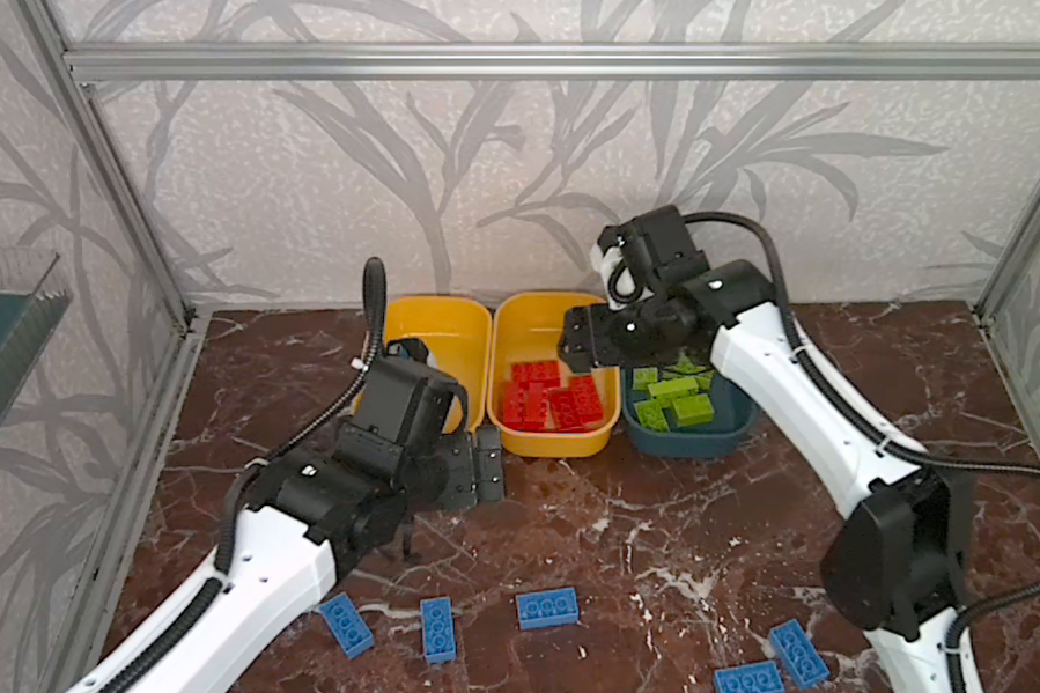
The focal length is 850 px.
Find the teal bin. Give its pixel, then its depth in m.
(712, 441), 1.077 m
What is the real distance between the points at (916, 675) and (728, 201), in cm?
69.0
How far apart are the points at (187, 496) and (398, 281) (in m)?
0.41
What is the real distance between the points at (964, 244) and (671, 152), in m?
0.45
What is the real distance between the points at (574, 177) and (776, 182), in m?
0.27
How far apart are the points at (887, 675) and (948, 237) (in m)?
0.74
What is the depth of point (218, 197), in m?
1.13
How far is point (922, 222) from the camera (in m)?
1.18
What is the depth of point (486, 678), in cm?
89.2
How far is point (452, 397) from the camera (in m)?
0.63
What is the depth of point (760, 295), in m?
0.70
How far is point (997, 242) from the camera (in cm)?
119.0
